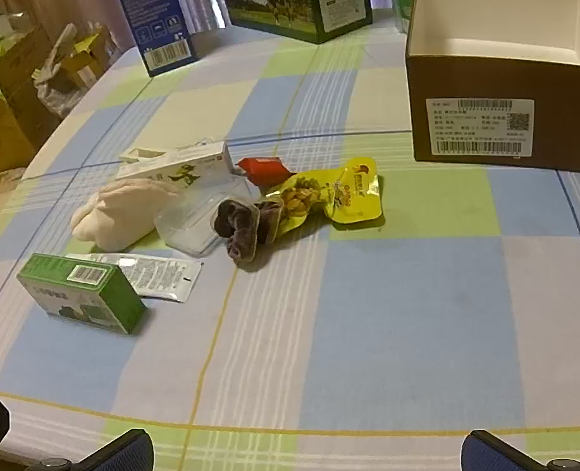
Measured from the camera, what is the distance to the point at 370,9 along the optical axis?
2.493 feet

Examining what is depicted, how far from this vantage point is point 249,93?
25.89 inches

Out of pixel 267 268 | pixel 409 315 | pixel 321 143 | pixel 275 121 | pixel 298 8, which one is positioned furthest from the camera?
pixel 298 8

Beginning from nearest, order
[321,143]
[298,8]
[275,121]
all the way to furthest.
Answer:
[321,143], [275,121], [298,8]

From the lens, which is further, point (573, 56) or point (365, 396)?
point (573, 56)

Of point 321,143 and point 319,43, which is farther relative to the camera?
point 319,43

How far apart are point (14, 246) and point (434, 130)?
503 millimetres

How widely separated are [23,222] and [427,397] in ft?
1.777

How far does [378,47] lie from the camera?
2.297 ft

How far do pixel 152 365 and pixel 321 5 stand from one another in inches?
24.02

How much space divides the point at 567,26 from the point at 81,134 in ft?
2.538

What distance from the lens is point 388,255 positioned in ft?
1.256

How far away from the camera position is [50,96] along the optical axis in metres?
1.273

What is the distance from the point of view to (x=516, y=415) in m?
0.259

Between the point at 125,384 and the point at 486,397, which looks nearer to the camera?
the point at 486,397

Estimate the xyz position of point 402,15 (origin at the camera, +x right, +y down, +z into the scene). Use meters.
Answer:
(0.174, -0.362, 0.696)

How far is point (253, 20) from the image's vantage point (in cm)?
84.7

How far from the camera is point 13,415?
339 millimetres

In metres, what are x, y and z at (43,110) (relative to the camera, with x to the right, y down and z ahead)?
(-0.788, -0.435, 1.357)

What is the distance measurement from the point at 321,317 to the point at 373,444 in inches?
4.26

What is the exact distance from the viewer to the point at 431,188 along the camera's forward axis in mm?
435

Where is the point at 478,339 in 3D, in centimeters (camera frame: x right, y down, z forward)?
(13.1, 6.9, 30.7)

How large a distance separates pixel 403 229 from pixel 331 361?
0.141 metres
